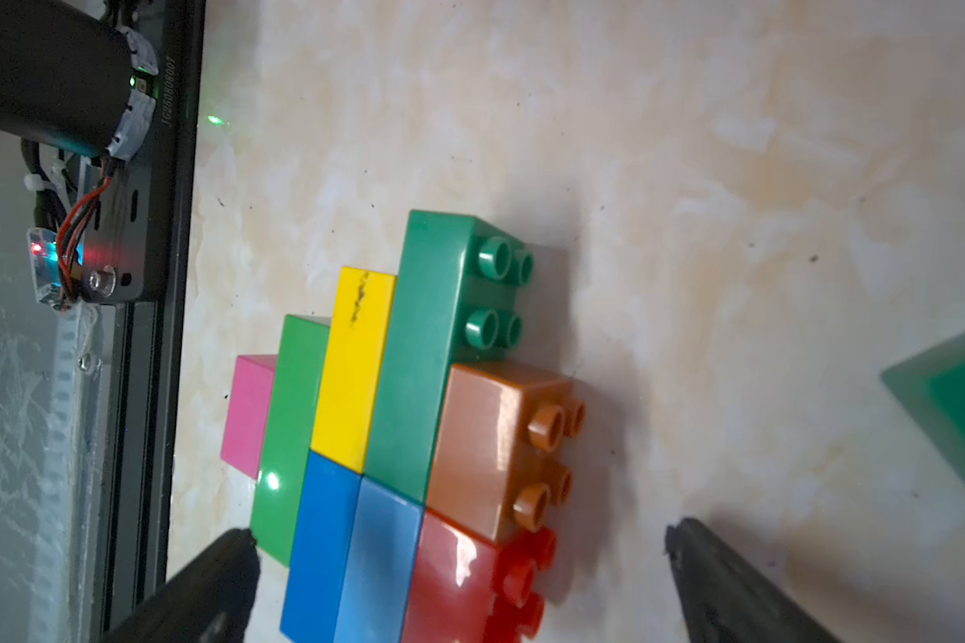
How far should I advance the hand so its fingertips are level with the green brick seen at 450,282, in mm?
27 millimeters
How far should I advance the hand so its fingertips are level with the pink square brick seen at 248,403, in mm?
40 millimeters
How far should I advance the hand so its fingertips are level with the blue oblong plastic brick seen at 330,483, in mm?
17 millimeters
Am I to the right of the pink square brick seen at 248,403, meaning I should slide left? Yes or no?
yes
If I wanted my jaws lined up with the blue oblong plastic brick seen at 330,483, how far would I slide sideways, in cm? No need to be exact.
left: 3 centimeters
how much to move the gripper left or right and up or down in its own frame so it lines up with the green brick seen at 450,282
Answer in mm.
left: 4 millimeters, up: 49 millimeters
